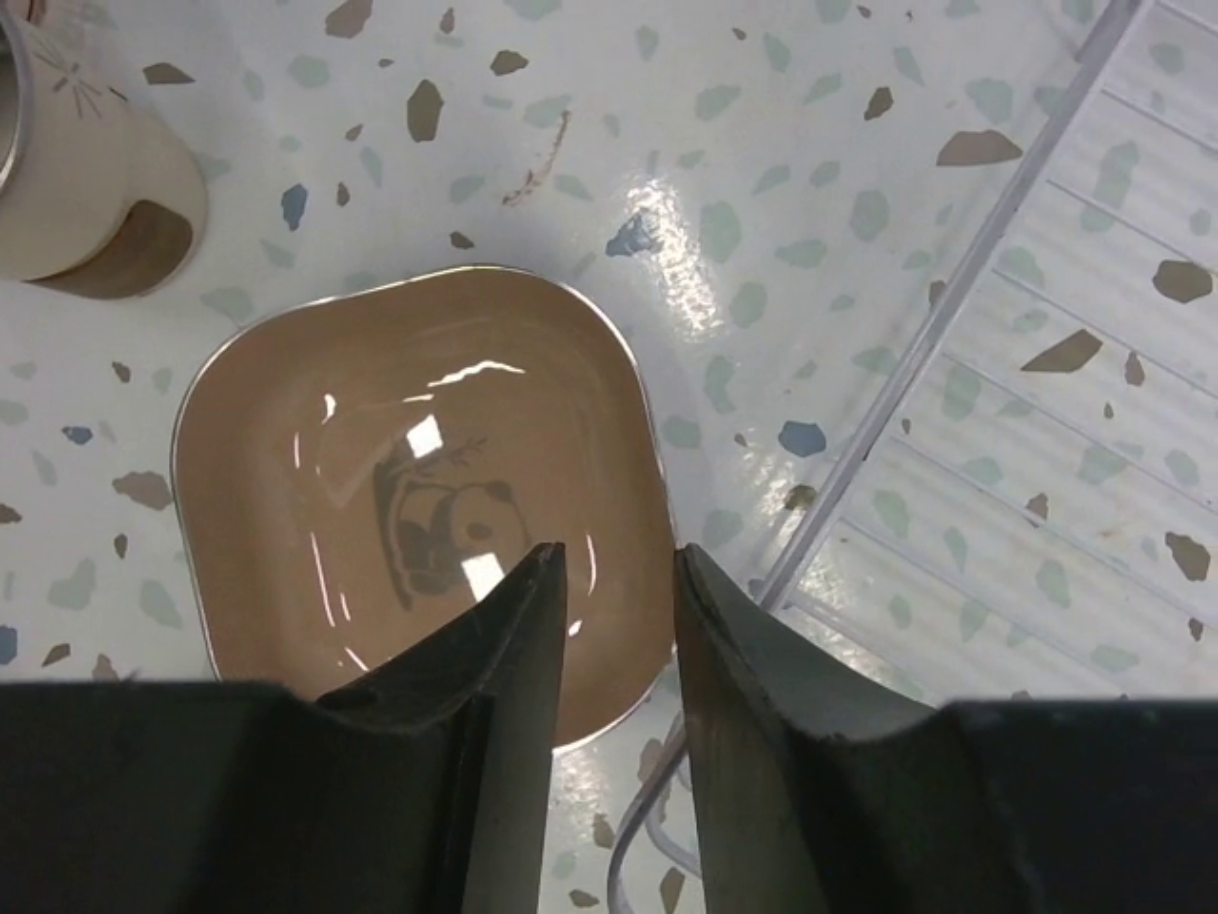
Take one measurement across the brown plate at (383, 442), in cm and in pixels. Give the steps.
Actual size ≈ 14.3 cm
Opposite edges: (195, 575), (658, 475)
Apparent size = √((658 - 195)² + (575 - 475)²) = 474 px
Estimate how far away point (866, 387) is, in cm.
25.1
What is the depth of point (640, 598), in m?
0.24
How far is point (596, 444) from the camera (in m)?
0.24
